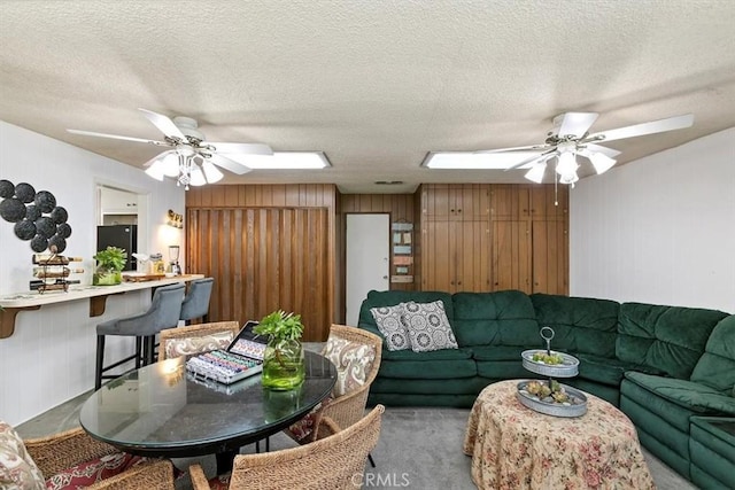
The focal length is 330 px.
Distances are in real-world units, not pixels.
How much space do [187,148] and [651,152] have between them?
429 cm

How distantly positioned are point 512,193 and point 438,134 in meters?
2.57

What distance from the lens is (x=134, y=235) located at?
3.98 metres

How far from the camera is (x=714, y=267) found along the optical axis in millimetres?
2816

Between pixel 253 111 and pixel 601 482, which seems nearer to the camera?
pixel 601 482

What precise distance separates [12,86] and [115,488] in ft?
7.73

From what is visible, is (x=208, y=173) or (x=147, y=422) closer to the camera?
(x=147, y=422)

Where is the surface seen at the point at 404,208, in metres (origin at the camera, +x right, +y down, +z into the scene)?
(0.66, -0.65, 5.82)

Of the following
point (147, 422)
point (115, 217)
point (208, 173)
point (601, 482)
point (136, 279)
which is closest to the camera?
point (147, 422)

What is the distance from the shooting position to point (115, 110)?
2273 millimetres

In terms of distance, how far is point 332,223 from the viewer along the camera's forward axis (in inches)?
190

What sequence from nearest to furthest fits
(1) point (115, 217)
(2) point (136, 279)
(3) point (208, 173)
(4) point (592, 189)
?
(3) point (208, 173)
(2) point (136, 279)
(4) point (592, 189)
(1) point (115, 217)

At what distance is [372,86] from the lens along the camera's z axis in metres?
1.97

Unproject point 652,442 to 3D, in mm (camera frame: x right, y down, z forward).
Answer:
(1937, 1341, 2229)

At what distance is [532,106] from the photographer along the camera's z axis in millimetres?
2232

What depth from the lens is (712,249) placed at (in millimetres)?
2836

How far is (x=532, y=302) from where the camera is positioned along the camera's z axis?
3637mm

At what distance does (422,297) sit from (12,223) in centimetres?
362

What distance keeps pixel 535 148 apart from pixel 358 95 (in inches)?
52.4

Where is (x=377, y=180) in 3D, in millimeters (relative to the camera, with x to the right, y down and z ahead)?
(139, -917, 4684)

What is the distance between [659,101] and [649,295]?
2.26m

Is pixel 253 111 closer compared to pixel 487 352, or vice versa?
pixel 253 111

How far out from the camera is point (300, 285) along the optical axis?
488 centimetres
